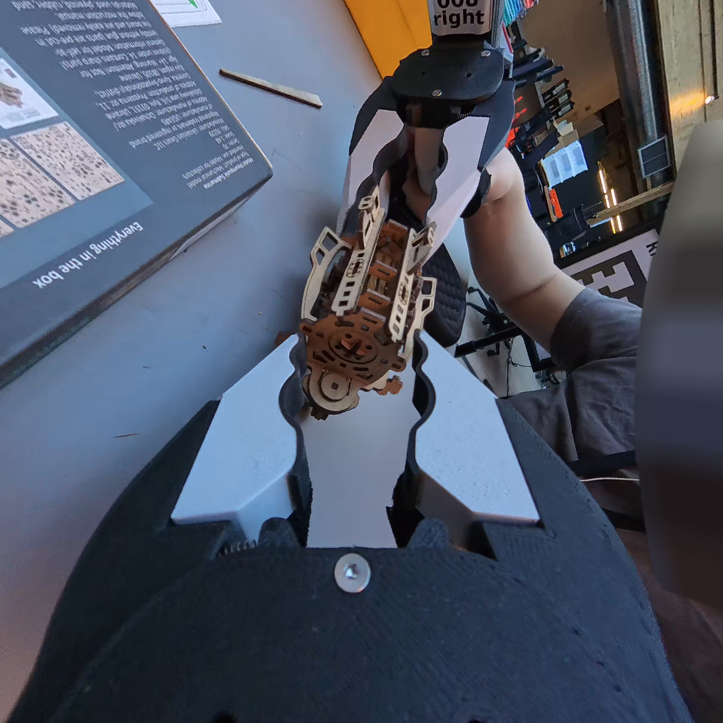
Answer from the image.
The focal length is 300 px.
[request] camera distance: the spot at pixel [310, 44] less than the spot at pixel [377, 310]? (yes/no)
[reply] No.
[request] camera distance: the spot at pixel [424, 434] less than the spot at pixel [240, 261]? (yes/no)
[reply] Yes.
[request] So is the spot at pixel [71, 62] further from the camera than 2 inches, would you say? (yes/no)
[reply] Yes.
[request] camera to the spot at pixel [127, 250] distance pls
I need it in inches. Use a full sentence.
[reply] The camera's distance to the spot at pixel [127, 250] comes out to 3.7 inches.
